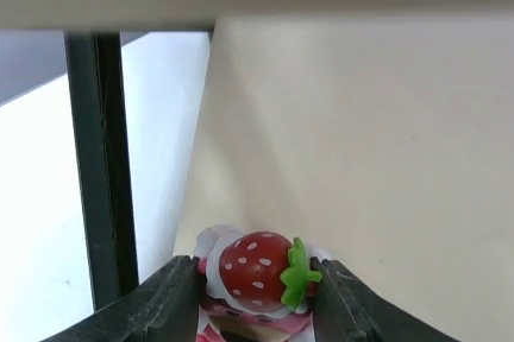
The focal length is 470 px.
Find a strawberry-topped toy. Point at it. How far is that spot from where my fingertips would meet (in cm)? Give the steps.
Where the fingertips would meet: at (250, 247), depth ~ 14.9 cm
Strawberry-topped toy: at (255, 303), depth ~ 12.8 cm
Ahead = object depth - fingertip depth = 12.8 - 14.9 = -2.1 cm
Right of the fingertips ~ 0.2 cm
Down from the fingertips ~ 1.3 cm
Total distance = sqrt(ahead**2 + right**2 + down**2) = sqrt((-2.1)**2 + 0.2**2 + 1.3**2) = 2.5 cm
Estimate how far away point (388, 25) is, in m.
0.271
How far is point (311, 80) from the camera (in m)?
0.260
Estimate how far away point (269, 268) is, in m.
0.125
